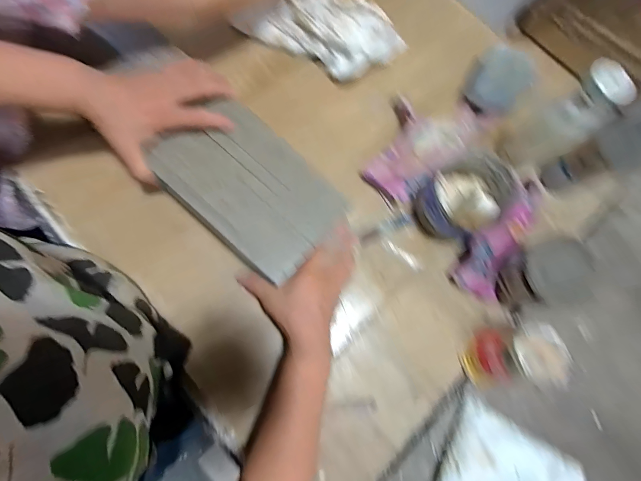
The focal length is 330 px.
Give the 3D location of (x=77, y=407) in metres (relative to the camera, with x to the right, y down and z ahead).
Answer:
(-0.140, 0.096, 0.190)

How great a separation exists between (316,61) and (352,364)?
0.45m

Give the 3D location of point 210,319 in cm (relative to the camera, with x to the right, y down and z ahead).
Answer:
(-13.8, 9.9, 41.2)

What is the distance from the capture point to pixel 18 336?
0.18 m

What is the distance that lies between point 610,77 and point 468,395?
0.39 metres

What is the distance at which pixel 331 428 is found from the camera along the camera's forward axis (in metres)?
0.39

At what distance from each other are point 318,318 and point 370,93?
362 millimetres

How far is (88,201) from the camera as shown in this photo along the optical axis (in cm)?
43.3

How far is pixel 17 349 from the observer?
0.18m

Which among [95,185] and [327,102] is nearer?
[95,185]

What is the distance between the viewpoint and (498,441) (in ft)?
1.26

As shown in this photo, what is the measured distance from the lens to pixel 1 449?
0.532ft

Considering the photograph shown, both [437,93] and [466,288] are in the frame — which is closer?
[466,288]

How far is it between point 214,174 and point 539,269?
395mm

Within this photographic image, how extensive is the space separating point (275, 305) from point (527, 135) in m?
0.42

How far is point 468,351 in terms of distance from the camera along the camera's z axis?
0.42m

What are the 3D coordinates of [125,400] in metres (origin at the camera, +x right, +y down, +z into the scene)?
(-0.128, 0.105, 0.216)

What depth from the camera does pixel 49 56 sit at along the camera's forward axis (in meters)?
0.32

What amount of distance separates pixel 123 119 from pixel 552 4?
62.6 centimetres

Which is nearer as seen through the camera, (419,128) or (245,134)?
(245,134)

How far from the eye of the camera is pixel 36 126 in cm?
43.1
